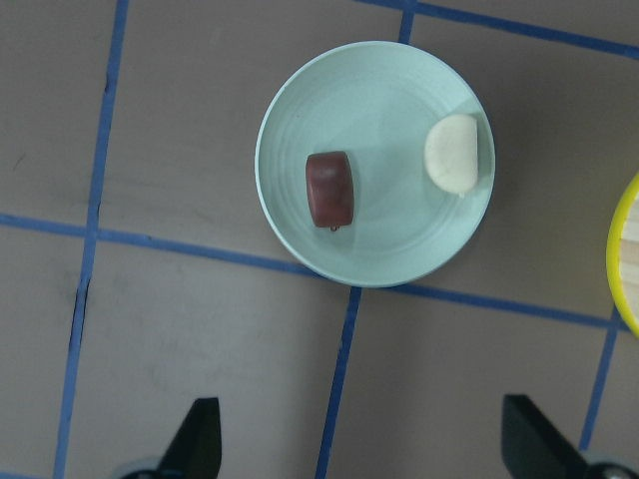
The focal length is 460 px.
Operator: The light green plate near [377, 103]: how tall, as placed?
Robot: 2.6 cm
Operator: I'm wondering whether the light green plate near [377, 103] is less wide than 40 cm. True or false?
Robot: true
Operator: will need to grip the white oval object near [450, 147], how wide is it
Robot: 4.4 cm
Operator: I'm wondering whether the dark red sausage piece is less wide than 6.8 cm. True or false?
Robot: true
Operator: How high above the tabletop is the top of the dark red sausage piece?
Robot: 3.9 cm
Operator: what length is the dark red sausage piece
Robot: 6.6 cm
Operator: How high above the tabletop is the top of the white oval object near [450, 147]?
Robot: 2.8 cm
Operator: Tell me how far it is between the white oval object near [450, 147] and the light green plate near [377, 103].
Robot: 7.6 cm
